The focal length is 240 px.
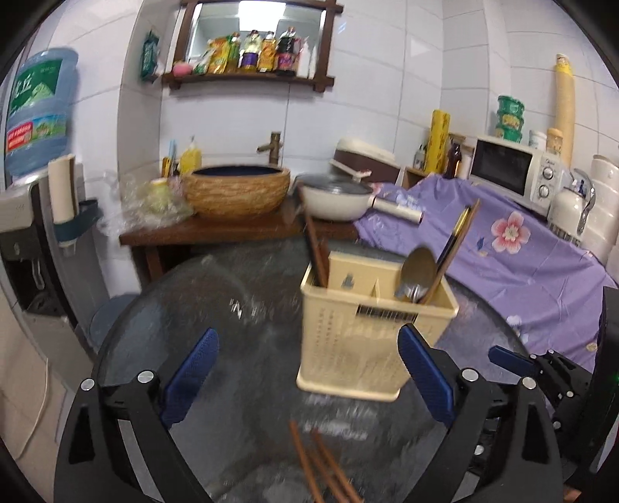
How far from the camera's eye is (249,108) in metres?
0.886

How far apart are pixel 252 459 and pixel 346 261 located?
0.240 meters

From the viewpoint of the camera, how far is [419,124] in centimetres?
109.3

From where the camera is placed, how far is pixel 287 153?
3.401 ft

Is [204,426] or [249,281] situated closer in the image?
[204,426]

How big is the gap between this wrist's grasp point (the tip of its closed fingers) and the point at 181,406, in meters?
0.082

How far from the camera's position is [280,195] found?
77.6 cm

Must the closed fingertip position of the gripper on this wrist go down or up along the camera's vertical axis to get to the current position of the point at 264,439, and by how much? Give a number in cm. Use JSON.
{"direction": "down", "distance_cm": 16.0}

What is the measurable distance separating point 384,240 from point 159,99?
113.0 centimetres

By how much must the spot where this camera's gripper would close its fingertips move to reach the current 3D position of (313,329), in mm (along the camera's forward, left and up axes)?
(84, -4, -29)

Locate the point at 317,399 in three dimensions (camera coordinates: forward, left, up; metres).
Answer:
(0.256, -0.010, -0.170)

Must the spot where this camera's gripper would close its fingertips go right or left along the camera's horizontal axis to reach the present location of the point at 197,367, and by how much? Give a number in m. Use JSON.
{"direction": "left", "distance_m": 0.046}

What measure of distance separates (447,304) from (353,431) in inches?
6.91

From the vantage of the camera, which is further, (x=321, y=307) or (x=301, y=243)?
(x=301, y=243)

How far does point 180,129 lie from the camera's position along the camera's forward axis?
2.763 ft

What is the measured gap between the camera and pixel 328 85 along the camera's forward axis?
869 mm

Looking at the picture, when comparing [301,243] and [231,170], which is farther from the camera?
[231,170]

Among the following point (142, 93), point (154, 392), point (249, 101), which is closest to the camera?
point (154, 392)

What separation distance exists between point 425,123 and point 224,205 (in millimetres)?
1206

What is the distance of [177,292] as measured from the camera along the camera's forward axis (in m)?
0.403

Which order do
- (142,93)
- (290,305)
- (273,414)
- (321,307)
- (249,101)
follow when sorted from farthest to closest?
(249,101) > (142,93) > (290,305) > (273,414) > (321,307)

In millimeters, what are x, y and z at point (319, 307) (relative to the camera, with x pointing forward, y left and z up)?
(198, -9, -40)

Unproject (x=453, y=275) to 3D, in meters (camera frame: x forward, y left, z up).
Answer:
(0.655, -0.460, -0.047)

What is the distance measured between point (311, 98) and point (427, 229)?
0.784m

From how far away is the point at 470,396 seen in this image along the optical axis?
54mm

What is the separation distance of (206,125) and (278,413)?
43.13 inches

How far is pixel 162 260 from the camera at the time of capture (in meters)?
0.687
